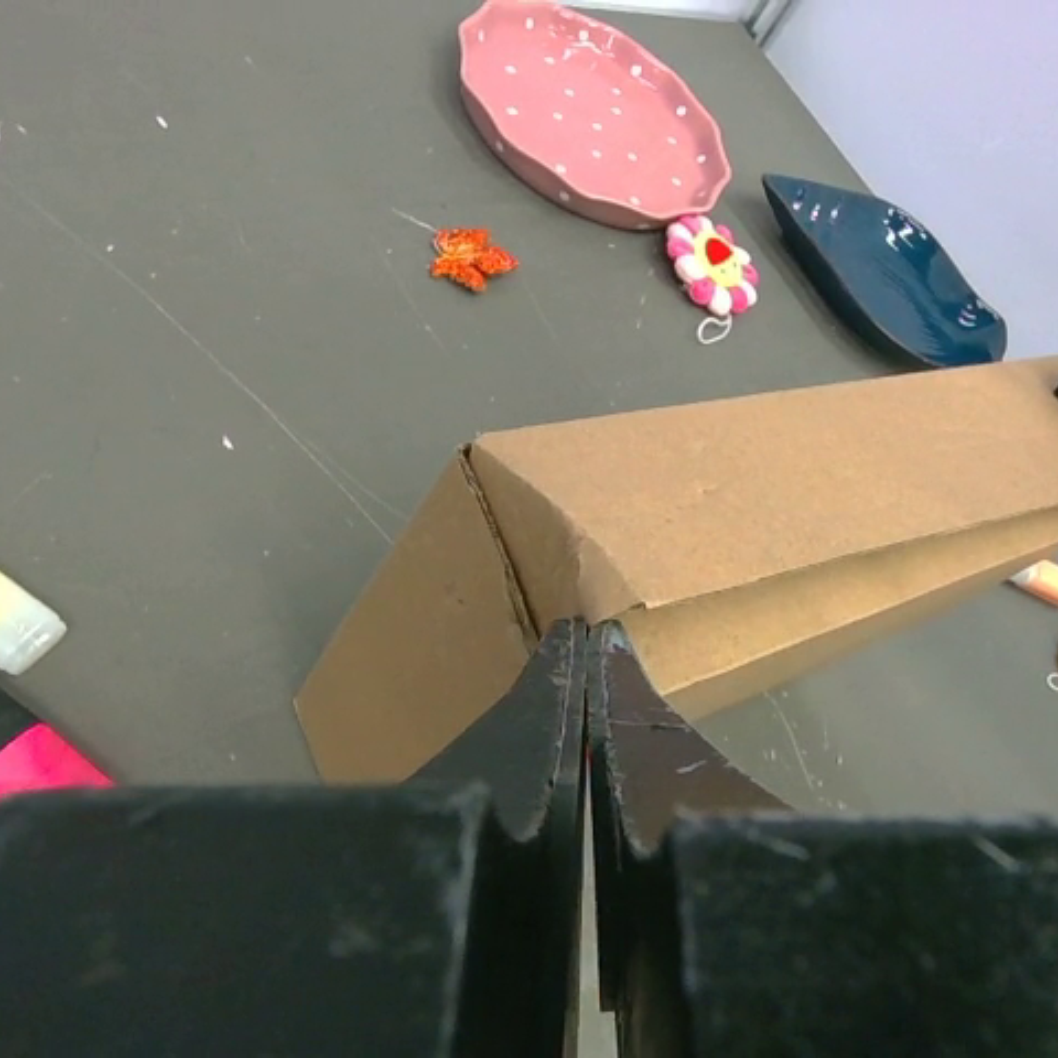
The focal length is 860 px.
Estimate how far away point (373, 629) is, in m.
0.230
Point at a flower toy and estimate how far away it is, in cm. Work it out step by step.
Pixel: (715, 270)
Edges: (696, 217), (731, 314)
Apparent span = √((731 − 696)² + (314 − 217)²) = 103 px
Actual span ≈ 6.8 cm
Depth = focal length × actual span / apparent span = 860 × 6.8 / 103 = 56.8 cm
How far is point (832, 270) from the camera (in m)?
0.580
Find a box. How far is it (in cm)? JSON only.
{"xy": [759, 534], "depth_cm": 16.6}
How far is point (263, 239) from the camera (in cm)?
41.1
